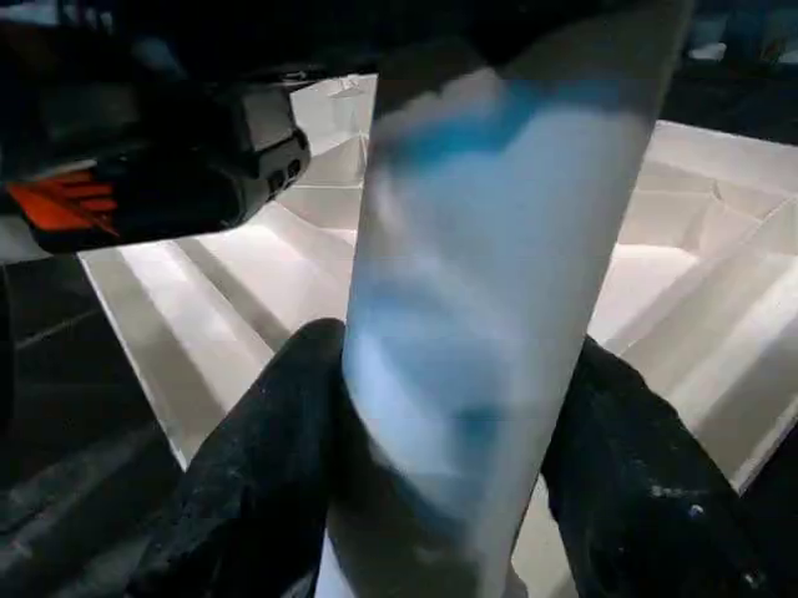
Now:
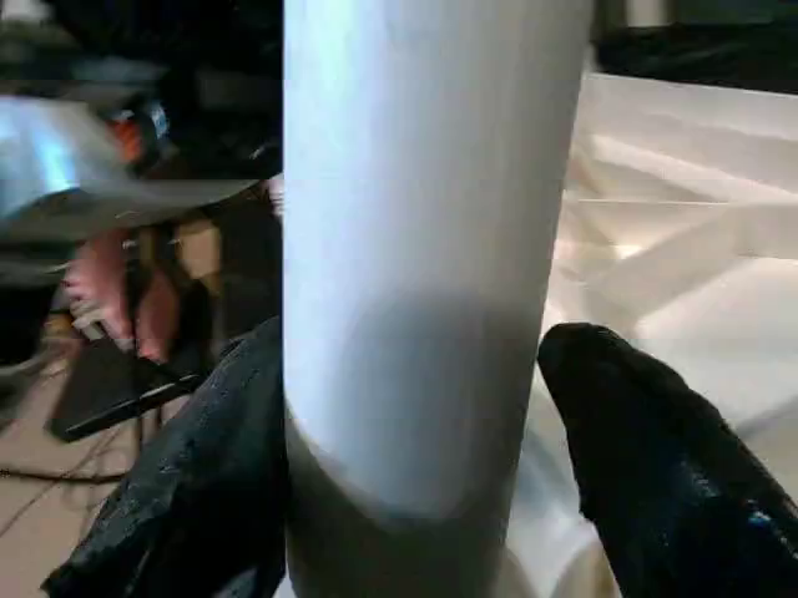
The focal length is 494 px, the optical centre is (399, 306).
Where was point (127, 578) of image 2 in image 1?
on the gripper
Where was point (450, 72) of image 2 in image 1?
out of view
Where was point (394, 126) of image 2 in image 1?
out of view
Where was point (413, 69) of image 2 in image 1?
out of view
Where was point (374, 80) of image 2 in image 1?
out of view
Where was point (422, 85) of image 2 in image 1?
out of view
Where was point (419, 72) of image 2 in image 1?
out of view
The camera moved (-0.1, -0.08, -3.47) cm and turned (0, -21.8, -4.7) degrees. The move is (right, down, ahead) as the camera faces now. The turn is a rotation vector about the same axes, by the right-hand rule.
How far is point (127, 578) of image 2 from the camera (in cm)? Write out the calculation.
Same point in image 1: it moves with the camera, so can't triangulate
Depth by eye: about 5.3 cm
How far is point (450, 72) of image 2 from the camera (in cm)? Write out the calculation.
Same point in image 1: out of view, so can't triangulate
Depth by eye: about 5.9 cm
